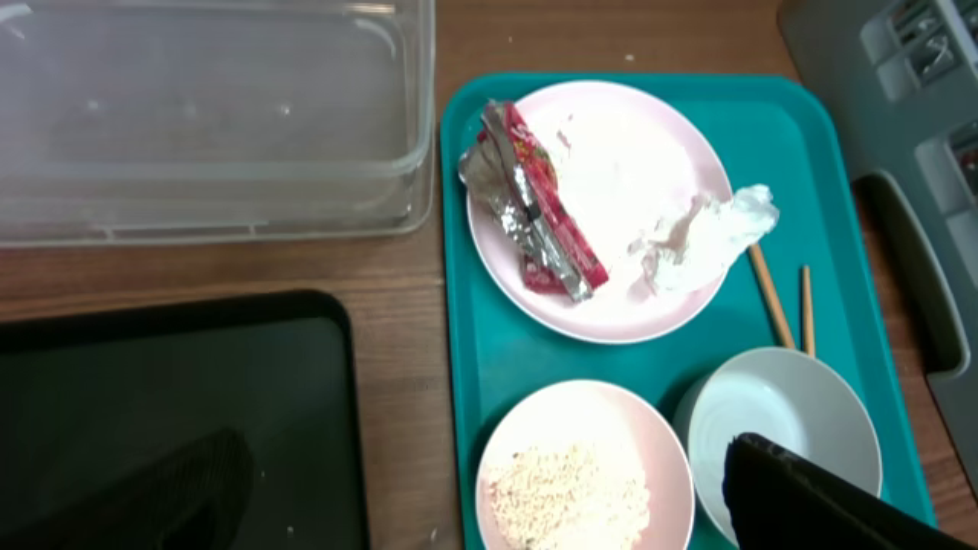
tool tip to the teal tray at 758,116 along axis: 33.3 cm
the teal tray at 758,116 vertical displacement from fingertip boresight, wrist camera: Up 1.5 cm
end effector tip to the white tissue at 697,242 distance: 25.8 cm
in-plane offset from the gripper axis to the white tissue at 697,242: Right 13.0 cm, down 4.5 cm
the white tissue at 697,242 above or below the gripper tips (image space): Above
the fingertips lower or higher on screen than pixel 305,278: Lower
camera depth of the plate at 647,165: 35.7 cm
